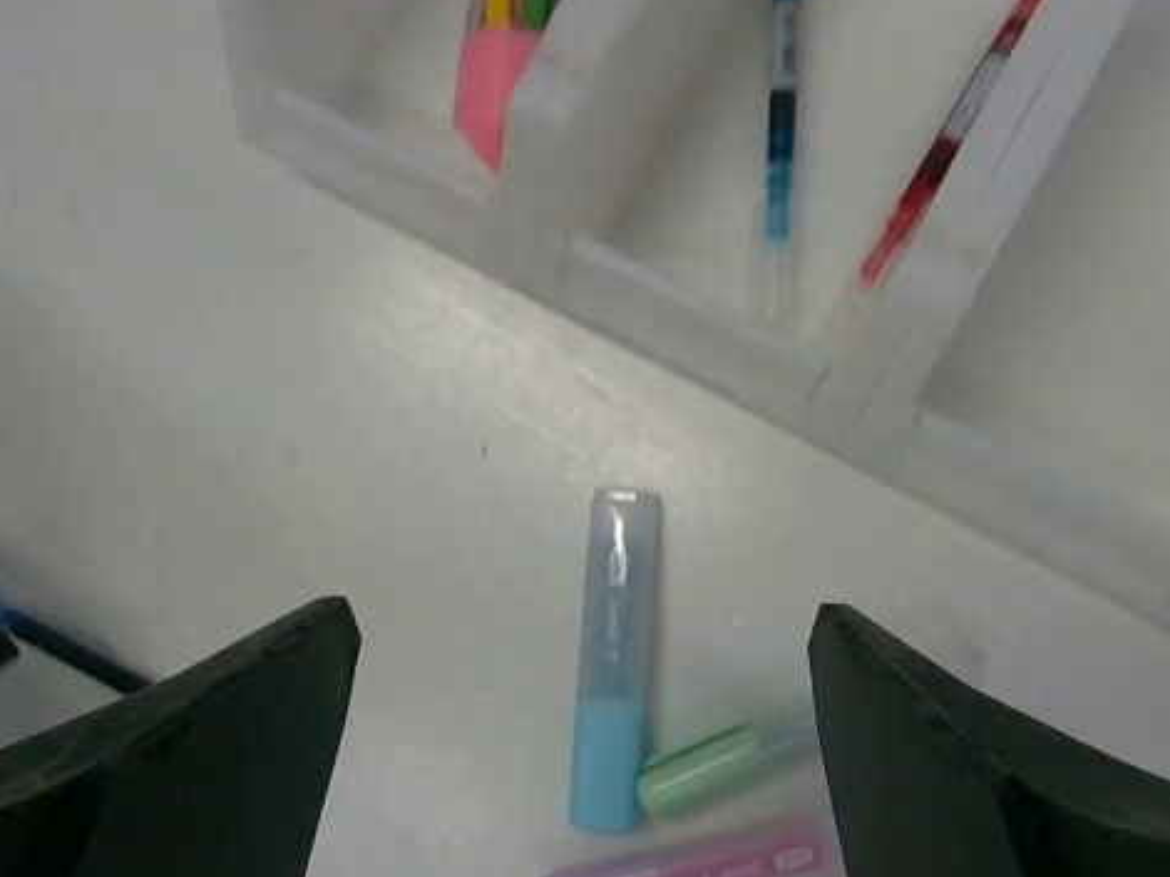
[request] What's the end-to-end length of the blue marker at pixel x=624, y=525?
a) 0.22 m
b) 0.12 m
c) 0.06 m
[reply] b
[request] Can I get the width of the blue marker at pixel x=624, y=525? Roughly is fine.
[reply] 0.02 m
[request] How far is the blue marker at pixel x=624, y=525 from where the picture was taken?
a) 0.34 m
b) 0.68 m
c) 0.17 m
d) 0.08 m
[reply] a
